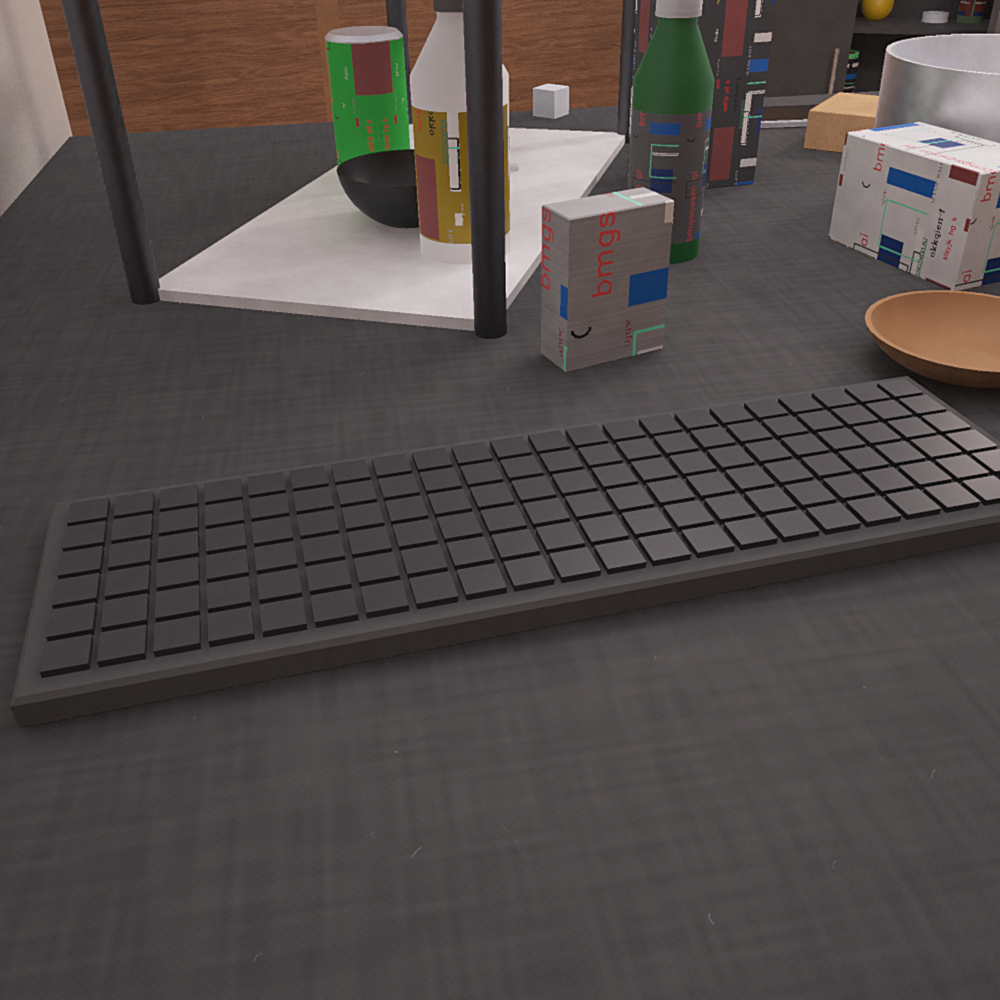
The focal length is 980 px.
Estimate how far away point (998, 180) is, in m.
0.625
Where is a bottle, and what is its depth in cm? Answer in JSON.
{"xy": [673, 121], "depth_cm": 66.1}
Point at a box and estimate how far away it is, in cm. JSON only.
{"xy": [604, 277], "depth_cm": 54.7}
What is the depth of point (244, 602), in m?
0.370
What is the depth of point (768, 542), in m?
0.398
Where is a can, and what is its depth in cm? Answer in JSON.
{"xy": [367, 90], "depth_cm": 82.5}
